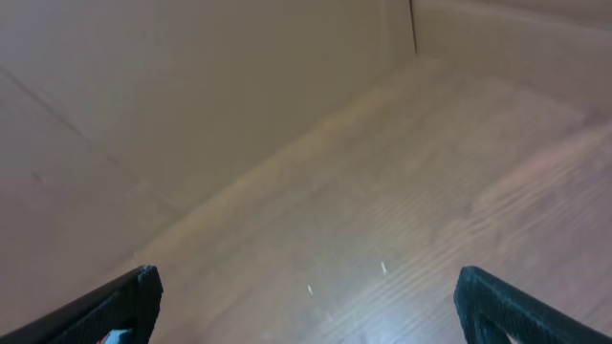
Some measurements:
What's the 3D distance the spot at pixel [163, 302] to the beige wall located at [191, 96]?
0.369 m
How far away does the spot at pixel [510, 310] sit from the point where this was shot?
0.069 m
Compute the depth of the spot at pixel [469, 96] in camera coordinates.
0.581 m
Can you tell how far the beige wall located at [191, 96] is from the camera?
0.545 m
Which is further off, the spot at pixel [180, 175] or the spot at pixel [494, 243]?
the spot at pixel [180, 175]
